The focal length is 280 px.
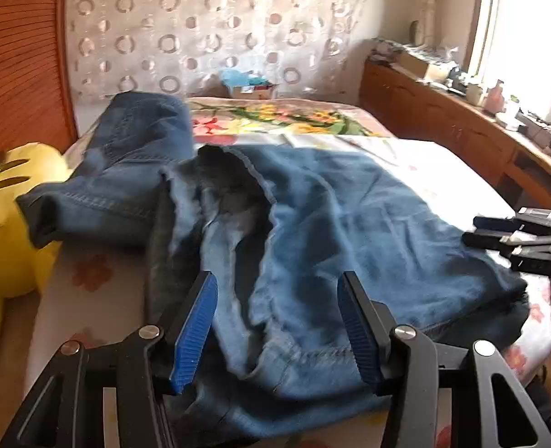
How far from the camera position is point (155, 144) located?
0.885 ft

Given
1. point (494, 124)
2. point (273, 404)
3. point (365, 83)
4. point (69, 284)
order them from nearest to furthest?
point (273, 404)
point (69, 284)
point (494, 124)
point (365, 83)

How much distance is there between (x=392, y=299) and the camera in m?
0.175

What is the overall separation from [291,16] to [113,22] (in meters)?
1.251

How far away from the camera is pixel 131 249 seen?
0.234 metres

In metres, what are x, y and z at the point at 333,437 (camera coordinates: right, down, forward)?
(0.037, 0.140, 0.142)

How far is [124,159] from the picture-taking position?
249 mm

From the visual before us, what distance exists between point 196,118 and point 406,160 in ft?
3.165

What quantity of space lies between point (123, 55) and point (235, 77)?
0.828 metres

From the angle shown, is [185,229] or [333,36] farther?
[333,36]

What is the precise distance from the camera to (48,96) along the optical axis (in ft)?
2.274

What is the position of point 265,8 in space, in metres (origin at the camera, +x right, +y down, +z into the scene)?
(-0.068, -1.475, 1.517)

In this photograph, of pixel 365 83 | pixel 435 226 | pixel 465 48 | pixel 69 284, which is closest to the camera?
pixel 69 284

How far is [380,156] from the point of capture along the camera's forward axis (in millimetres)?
440

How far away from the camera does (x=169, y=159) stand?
0.263 meters

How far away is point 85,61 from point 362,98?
85.48 inches

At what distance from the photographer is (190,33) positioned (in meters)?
1.508

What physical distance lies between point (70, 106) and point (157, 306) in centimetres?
121.4

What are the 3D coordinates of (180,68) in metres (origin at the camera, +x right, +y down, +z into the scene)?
(-0.663, -1.069, 1.658)

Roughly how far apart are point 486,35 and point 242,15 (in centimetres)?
172.9

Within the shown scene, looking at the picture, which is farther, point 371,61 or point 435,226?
point 371,61

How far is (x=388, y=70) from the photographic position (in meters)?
1.702

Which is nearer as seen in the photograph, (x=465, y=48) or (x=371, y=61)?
(x=465, y=48)
